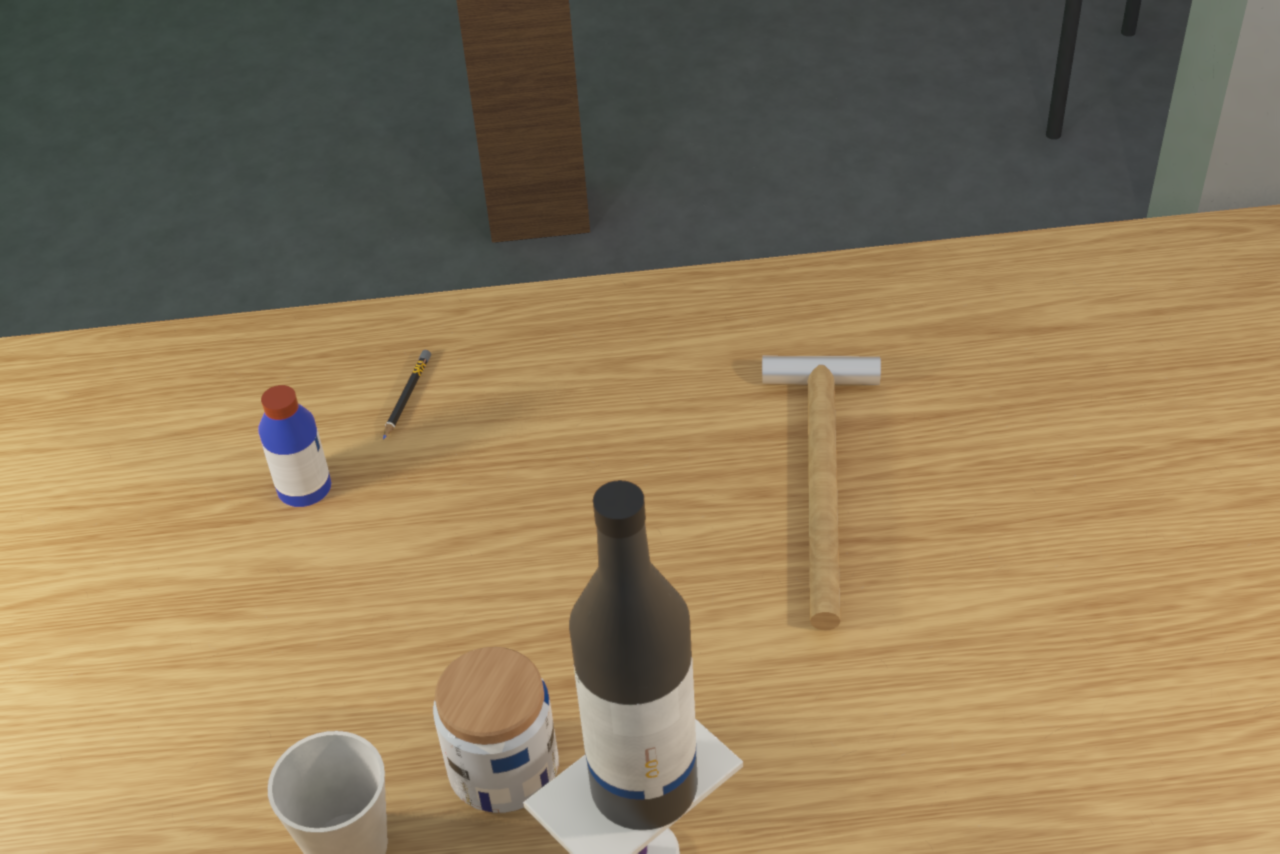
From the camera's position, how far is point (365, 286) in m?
2.925

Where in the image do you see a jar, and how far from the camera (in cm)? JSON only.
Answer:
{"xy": [495, 728], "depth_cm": 122.6}

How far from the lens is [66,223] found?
308.9 centimetres

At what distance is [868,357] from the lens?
62.59 inches

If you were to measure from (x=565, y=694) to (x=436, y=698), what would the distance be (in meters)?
0.154

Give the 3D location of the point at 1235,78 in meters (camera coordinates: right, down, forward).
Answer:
(0.870, -0.509, 2.476)

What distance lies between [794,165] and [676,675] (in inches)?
84.84

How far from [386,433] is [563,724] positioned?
36.8 centimetres

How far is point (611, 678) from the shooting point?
104.1 centimetres

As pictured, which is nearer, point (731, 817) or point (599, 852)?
point (599, 852)

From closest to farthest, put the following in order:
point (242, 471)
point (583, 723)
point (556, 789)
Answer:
point (583, 723)
point (556, 789)
point (242, 471)

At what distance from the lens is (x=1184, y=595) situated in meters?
1.410

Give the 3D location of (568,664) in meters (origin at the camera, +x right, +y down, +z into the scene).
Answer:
(-0.059, 0.195, 1.393)

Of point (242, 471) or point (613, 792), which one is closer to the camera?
point (613, 792)

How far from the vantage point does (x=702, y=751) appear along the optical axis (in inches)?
47.54

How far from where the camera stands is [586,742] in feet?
3.700

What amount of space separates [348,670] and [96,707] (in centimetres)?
20.6

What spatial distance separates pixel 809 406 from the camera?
1559 millimetres
